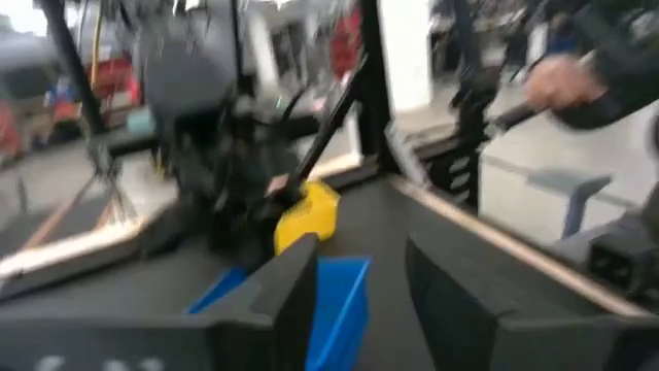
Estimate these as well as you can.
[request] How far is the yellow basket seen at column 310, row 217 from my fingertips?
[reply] The gap between the jaw tips and the yellow basket is about 38.1 cm.
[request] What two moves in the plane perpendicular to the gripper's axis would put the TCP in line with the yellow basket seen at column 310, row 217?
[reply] The alignment correction needed for the yellow basket seen at column 310, row 217 in the end effector's frame is 4.4 cm to the left and 15.3 cm down.
